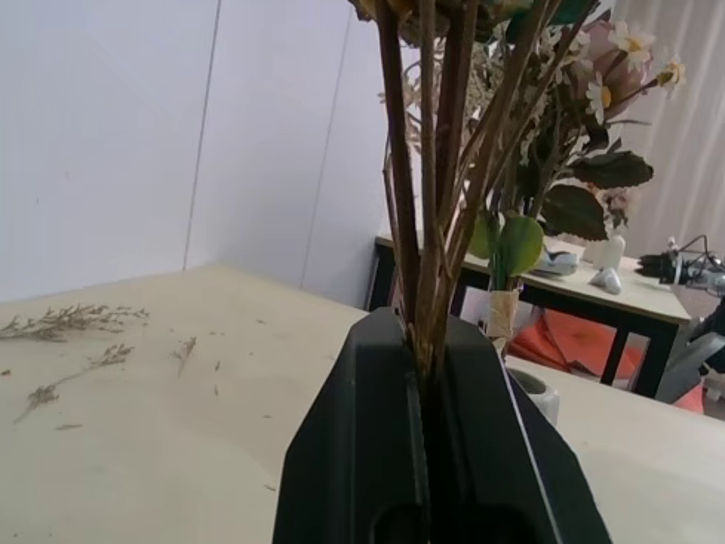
Q: How far is it from the surface at (251, 301) over to the surface at (101, 384), in mm?
A: 314
Q: Farther one, the surface at (630, 39) or the surface at (180, 387)?
A: surface at (180, 387)
Q: How far is the surface at (80, 406) away from the surface at (630, 39), in mm?
A: 432
Q: the camera and the surface at (251, 301) more than 1200 millimeters apart?
A: Nope.
Q: Depth reading at the surface at (186, 163), in mm?
A: 820
Q: I'd like the distance from the camera to the surface at (423, 280). Use mm.
A: 77
